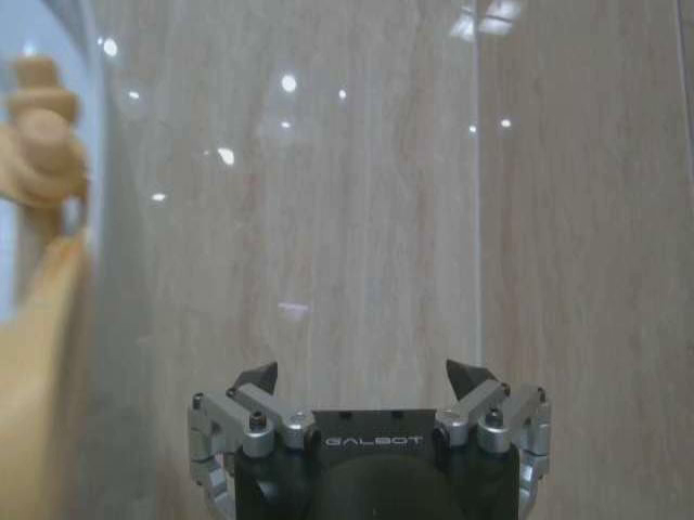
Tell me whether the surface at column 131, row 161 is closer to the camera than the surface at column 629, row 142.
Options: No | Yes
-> No
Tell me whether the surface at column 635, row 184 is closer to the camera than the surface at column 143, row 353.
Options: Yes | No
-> Yes
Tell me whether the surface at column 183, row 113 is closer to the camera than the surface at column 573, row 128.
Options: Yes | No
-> No
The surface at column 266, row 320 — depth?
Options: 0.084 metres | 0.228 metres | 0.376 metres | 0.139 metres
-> 0.376 metres
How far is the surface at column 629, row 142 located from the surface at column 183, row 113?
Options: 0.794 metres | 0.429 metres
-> 0.429 metres
